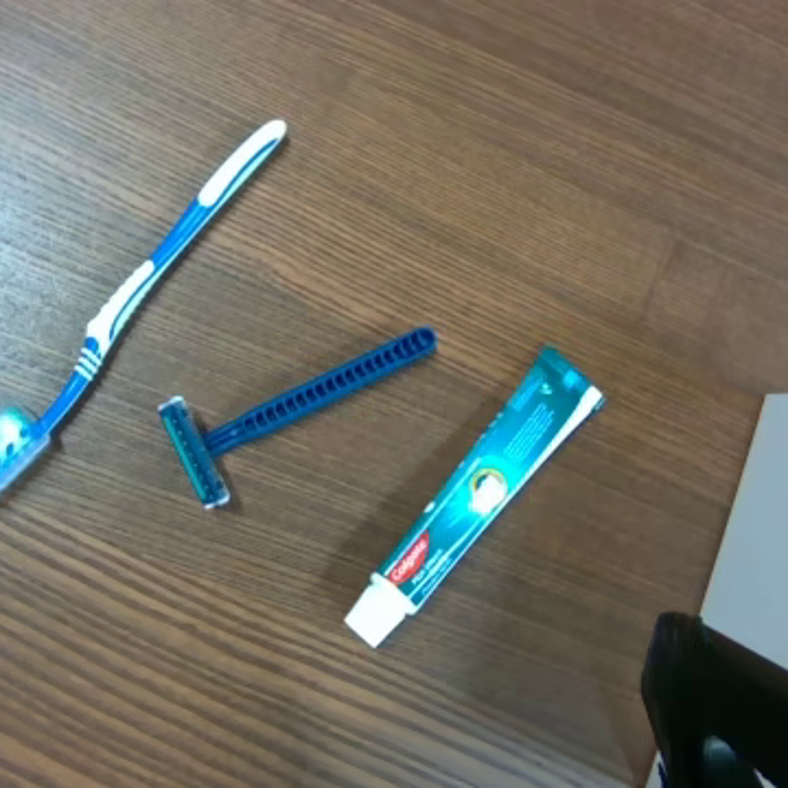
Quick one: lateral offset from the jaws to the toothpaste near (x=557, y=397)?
10.5 cm to the right
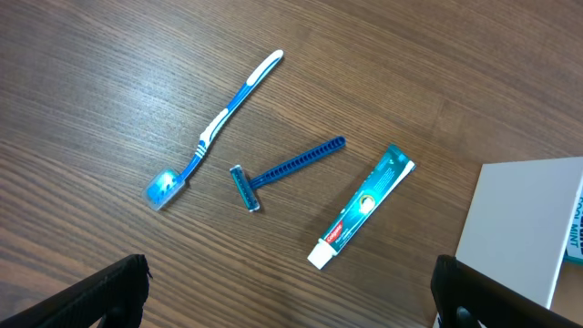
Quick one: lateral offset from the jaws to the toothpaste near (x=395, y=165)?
10.5 cm to the right
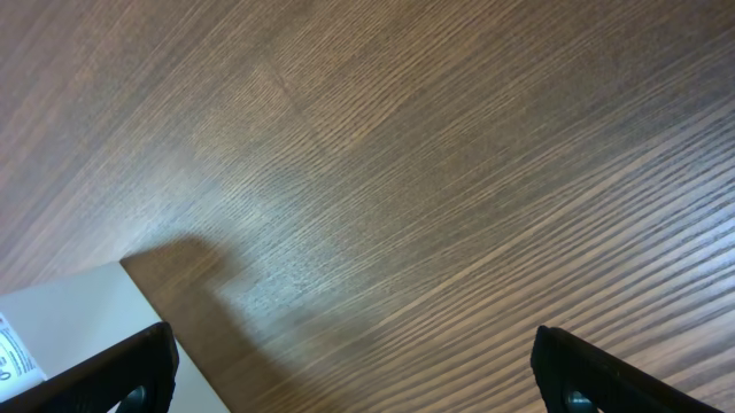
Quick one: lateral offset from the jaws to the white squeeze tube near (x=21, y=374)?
24.1 cm to the left
